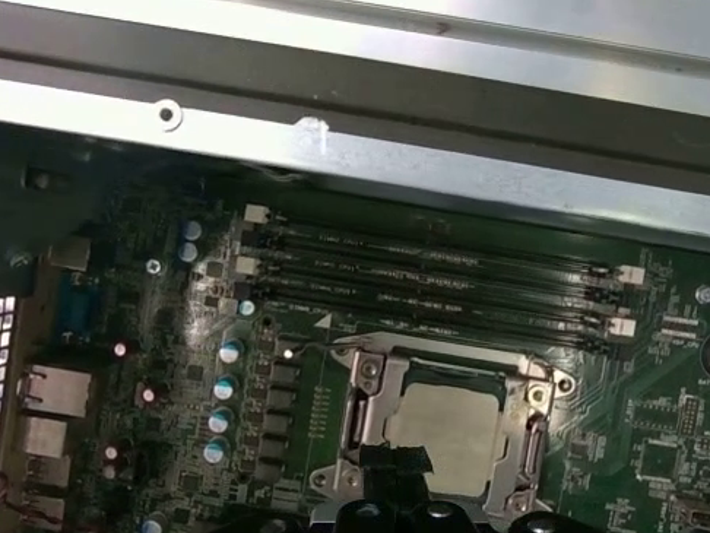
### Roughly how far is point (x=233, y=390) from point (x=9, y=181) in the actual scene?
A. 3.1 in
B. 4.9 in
B

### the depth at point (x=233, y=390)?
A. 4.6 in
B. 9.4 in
B

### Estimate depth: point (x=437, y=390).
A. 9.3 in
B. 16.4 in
A

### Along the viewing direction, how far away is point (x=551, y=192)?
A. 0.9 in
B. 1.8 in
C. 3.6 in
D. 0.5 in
C

